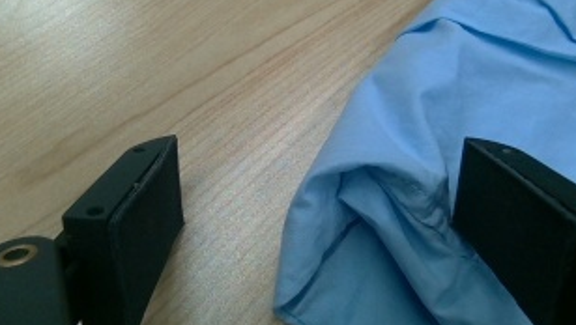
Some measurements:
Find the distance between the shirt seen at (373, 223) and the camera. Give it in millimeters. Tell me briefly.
Depth: 86 millimeters.

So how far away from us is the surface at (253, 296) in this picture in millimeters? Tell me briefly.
Depth: 98 millimeters.

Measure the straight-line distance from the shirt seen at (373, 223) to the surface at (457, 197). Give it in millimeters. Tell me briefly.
20 millimeters or so.

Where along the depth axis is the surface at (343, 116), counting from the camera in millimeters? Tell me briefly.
Approximately 95 millimeters.

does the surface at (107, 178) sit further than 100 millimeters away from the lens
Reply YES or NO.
NO

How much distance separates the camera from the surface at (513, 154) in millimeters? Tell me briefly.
Somewhere near 79 millimeters.

